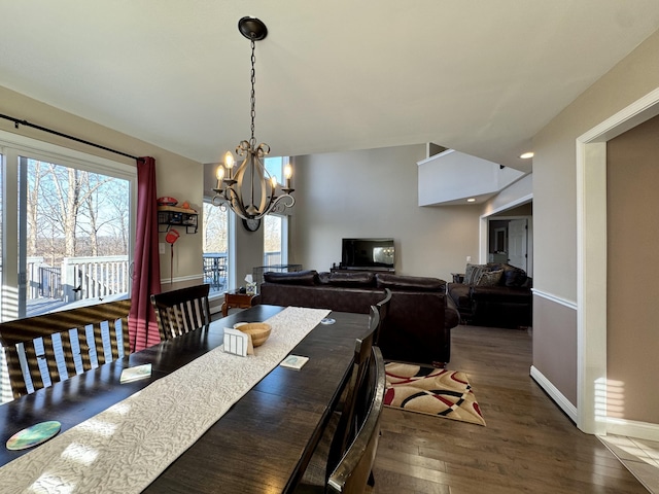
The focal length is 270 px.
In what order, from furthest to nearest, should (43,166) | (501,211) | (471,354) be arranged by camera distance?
1. (501,211)
2. (471,354)
3. (43,166)

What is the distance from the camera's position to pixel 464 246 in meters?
6.42

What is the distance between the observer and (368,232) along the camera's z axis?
7.15 m

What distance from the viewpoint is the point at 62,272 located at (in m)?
2.46

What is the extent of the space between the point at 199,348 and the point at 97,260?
7.04 ft

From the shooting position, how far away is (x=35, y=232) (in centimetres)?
225

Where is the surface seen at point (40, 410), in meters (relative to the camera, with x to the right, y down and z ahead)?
(-0.97, 0.55, 0.90)

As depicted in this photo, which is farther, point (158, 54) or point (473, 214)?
point (473, 214)

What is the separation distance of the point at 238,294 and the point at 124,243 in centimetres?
145

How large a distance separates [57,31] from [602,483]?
154 inches

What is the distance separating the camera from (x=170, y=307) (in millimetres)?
1819

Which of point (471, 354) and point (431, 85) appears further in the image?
point (471, 354)

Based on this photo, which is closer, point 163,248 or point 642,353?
point 642,353

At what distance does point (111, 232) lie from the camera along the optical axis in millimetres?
2867

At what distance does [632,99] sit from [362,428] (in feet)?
7.52

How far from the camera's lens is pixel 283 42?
1.51m

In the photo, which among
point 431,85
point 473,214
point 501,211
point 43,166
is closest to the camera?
point 431,85

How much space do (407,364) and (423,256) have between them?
4.28m

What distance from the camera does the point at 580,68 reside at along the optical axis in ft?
5.50

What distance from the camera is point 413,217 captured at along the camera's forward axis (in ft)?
22.3

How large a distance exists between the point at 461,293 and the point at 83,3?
5026mm

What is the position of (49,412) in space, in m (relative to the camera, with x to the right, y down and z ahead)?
(-0.93, 0.55, 0.89)

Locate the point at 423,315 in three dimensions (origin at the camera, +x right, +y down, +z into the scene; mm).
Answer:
(981, 713, 2785)
